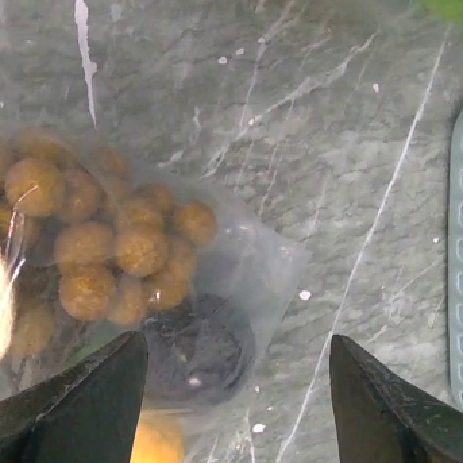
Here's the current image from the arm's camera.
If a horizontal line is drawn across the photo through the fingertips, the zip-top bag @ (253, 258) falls above it.
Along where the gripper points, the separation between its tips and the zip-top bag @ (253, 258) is 0.13 m.
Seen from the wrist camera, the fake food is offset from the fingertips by 0.06 m left.
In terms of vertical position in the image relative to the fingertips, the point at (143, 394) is further down.
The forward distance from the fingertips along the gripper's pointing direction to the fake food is 0.07 m.
